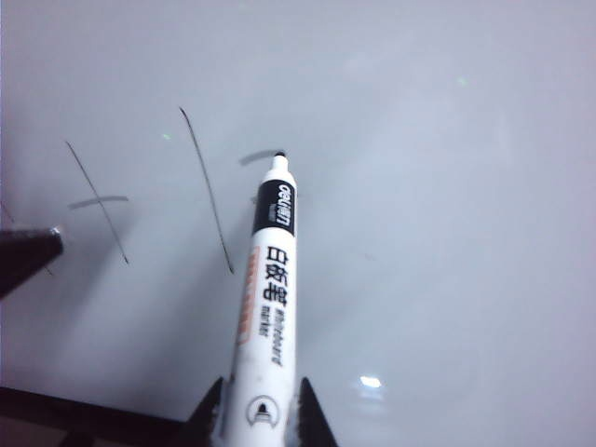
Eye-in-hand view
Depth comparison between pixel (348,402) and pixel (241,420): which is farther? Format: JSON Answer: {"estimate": "pixel (348,402)"}
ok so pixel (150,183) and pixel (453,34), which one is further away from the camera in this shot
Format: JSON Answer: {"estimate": "pixel (150,183)"}
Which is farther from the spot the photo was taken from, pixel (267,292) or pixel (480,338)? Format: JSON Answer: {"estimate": "pixel (480,338)"}
